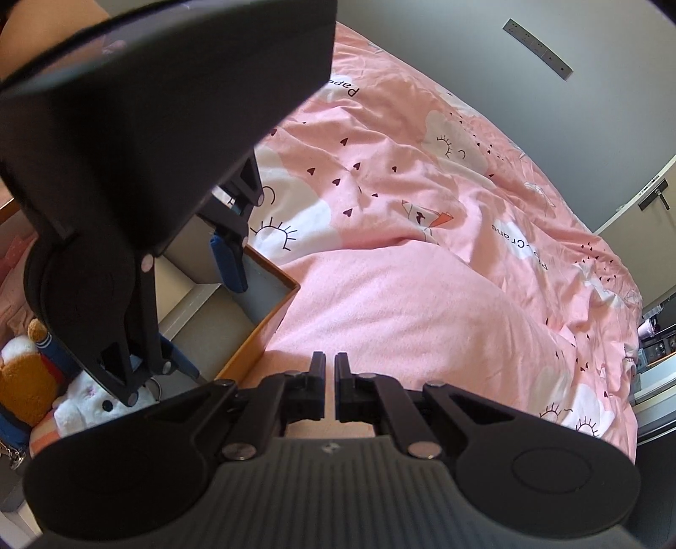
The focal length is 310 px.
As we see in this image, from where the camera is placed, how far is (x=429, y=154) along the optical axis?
2.012 ft

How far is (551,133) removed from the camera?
1.289 m

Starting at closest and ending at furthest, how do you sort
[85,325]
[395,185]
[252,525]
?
[252,525], [85,325], [395,185]

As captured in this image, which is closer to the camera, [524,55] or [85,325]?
[85,325]

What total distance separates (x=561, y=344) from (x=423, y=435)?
468mm

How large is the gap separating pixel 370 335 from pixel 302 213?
7.11 inches

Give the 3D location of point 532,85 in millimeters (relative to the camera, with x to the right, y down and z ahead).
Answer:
(1072, -1067, 1195)

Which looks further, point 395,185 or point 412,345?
point 395,185

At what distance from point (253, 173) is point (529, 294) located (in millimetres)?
502

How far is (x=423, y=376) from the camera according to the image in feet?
0.792

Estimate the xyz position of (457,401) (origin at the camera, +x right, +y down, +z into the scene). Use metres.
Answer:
(0.036, 0.033, 0.081)

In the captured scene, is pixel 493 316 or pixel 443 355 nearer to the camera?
pixel 443 355

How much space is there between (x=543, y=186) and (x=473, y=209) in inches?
19.61

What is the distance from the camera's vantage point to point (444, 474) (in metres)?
0.046

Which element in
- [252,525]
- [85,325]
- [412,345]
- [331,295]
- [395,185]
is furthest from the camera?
[395,185]

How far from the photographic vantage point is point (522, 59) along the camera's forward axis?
113.2 cm

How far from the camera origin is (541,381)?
326 mm

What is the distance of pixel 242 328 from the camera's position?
232mm

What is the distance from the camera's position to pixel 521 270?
50.8 cm

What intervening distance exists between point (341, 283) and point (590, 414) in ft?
1.402

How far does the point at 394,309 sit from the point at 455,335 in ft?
0.210

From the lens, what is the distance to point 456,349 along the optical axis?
0.269 m

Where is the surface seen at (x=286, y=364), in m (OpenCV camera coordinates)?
(-0.037, 0.065, 0.248)
